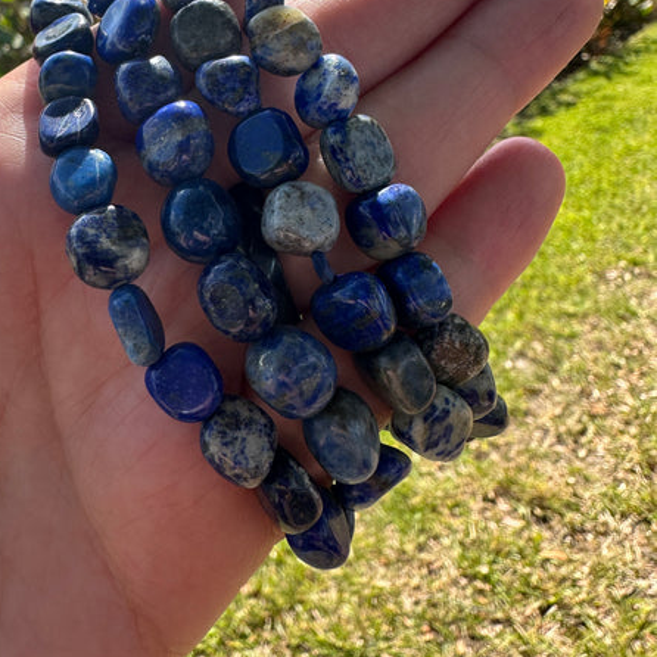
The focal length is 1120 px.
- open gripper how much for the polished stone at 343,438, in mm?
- 10 millimetres.
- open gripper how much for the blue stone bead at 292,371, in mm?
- 12 millimetres.
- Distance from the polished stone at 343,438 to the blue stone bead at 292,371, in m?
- 0.012 metres.
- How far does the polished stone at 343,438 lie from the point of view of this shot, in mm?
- 151 millimetres.
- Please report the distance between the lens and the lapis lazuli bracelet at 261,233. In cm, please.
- 16.3 centimetres.
